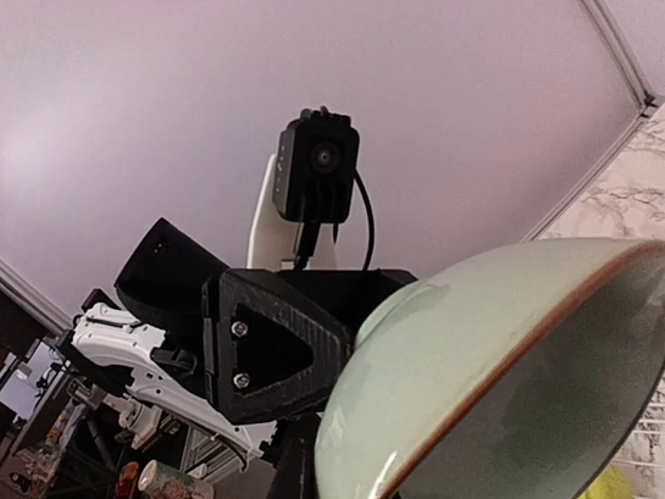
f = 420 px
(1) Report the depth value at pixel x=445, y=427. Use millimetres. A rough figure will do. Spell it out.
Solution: Fifty-six millimetres.
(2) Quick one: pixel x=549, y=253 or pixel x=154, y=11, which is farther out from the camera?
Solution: Pixel x=154, y=11.
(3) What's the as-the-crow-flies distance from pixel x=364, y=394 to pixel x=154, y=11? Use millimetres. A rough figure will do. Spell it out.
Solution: Five hundred eighty-one millimetres.
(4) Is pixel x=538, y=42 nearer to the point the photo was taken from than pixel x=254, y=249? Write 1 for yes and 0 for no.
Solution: 0
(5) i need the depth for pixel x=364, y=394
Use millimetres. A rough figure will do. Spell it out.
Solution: Eighty millimetres.
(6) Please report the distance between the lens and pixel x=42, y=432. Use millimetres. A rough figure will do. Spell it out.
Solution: Seven hundred seventy-two millimetres.
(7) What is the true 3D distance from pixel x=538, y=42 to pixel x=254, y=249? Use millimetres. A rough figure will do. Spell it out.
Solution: Five hundred eighty-four millimetres.
